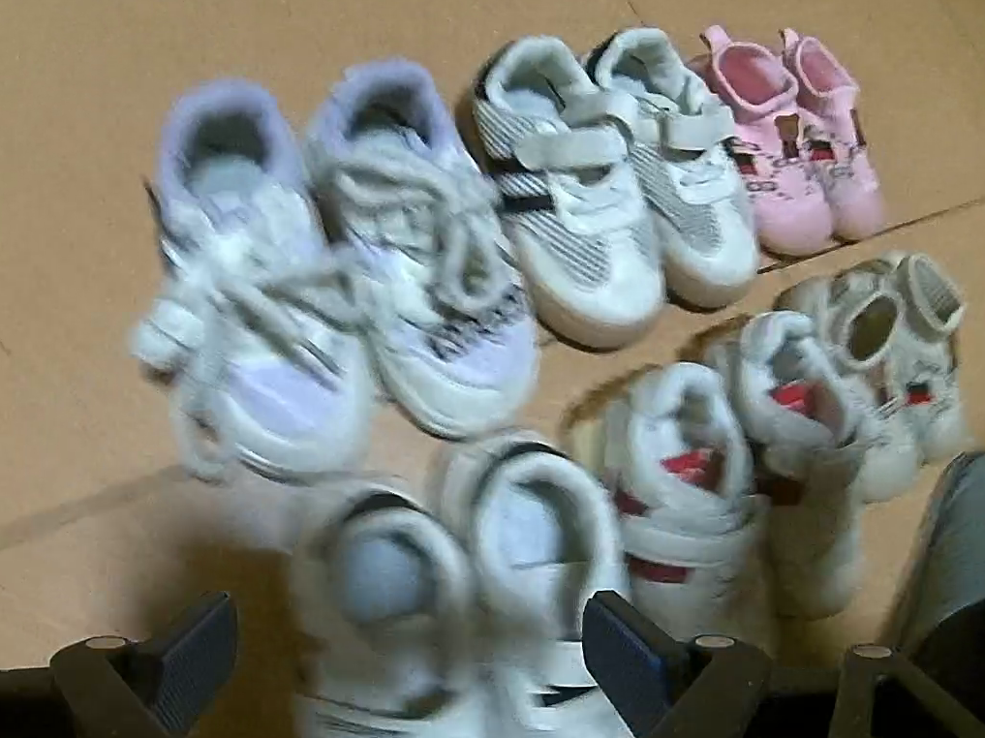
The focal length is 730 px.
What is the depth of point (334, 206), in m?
0.285
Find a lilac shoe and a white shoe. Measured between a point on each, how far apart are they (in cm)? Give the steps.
Lilac shoe: pixel (252, 324), depth ≈ 27.1 cm
White shoe: pixel (392, 709), depth ≈ 27.2 cm
Gap across the image ≈ 16.0 cm
Depth gap = 27.2 - 27.1 = 0.1 cm
Distance = √(gap across the image² + depth gap²) = √(16.0² + 0.1²) = 16.0 cm
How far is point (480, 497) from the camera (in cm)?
28.4
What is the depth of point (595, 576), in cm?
27.5
